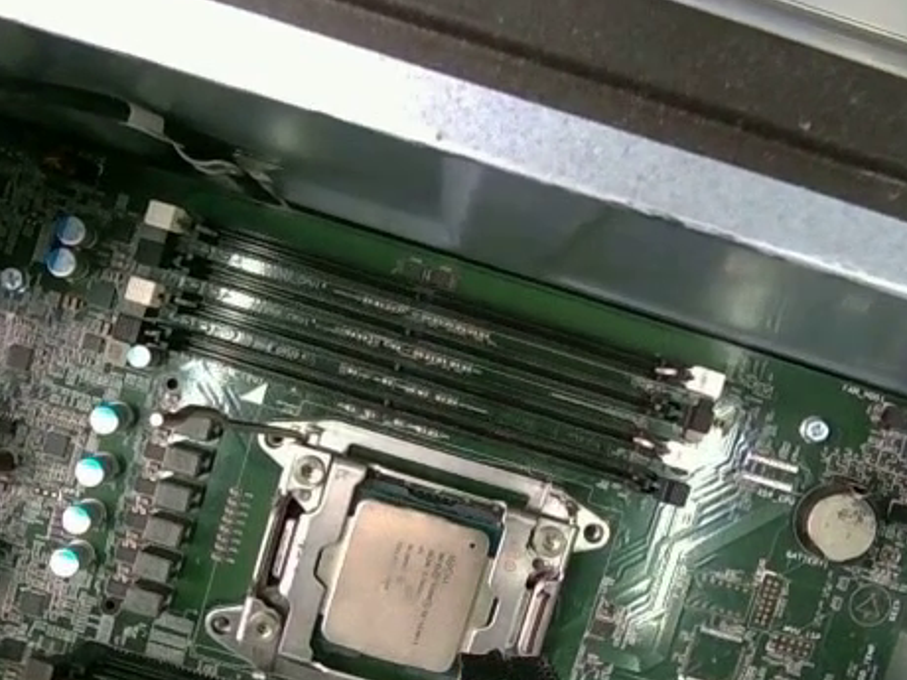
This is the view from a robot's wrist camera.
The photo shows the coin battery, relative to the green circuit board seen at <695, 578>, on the right.
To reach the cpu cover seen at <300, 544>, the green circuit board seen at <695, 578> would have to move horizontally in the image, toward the left.
